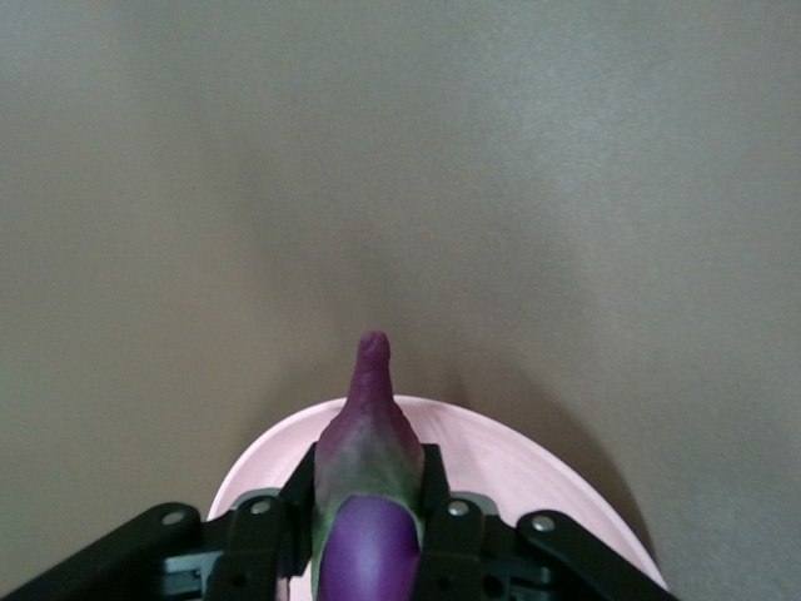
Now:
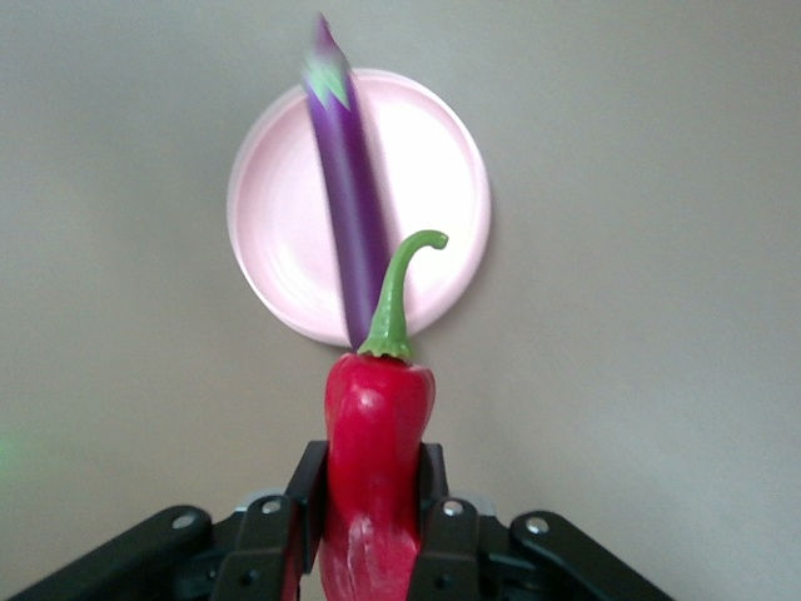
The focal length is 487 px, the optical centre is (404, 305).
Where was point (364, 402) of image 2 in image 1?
moved
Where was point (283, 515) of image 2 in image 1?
on the gripper
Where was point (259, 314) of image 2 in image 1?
out of view
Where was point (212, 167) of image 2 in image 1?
[202, 399]
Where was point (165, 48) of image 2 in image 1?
[166, 170]
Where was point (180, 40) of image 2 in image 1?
[190, 165]
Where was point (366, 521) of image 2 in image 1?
moved
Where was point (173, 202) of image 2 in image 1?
[140, 423]
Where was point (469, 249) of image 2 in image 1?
out of view
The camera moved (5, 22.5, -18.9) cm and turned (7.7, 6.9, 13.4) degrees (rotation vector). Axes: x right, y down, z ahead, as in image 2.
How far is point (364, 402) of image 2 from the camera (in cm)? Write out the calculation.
In image 1: it moved, so can't triangulate
Depth by eye ≈ 13.4 cm
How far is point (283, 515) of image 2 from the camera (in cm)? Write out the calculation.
In image 1: it moves with the camera, so can't triangulate
Depth by eye ≈ 11.4 cm
